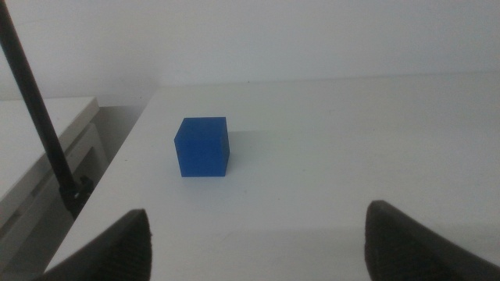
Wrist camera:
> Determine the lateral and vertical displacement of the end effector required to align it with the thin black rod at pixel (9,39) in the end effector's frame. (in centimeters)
left 25.4 centimetres; up 3.9 centimetres
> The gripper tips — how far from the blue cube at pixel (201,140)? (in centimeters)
25.0 centimetres
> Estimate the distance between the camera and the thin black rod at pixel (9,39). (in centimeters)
36.9 centimetres
